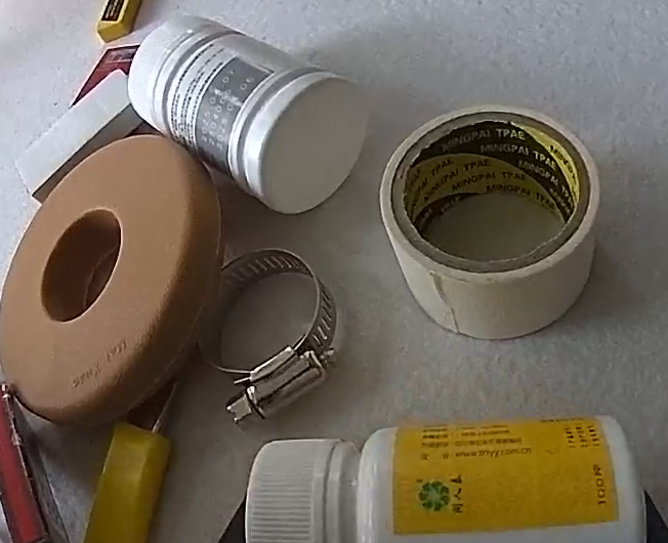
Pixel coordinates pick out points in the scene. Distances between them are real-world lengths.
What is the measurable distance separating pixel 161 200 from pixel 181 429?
2.32 inches

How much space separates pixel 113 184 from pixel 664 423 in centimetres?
15.7

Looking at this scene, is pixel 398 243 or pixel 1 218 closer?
pixel 398 243

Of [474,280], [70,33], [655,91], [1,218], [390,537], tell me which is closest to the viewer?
[390,537]

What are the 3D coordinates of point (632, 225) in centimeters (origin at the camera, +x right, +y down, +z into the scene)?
(7.6, -1.3, 14.9)

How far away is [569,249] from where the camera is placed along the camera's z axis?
0.392 feet

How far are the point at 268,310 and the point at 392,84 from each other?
82 mm

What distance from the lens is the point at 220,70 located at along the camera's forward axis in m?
0.16

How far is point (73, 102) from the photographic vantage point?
243 mm

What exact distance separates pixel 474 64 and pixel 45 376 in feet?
0.51

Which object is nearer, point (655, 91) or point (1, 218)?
point (655, 91)

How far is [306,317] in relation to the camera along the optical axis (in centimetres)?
16.2

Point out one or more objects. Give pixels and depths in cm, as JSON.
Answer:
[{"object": "yellow-labelled white plastic bottle", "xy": [472, 521], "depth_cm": 8.4}]

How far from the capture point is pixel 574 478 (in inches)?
3.30

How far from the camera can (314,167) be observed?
165 millimetres

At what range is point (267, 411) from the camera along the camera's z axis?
0.15m

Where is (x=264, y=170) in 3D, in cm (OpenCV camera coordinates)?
(-1.7, -2.5, 15.4)

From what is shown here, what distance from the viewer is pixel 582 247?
0.12m
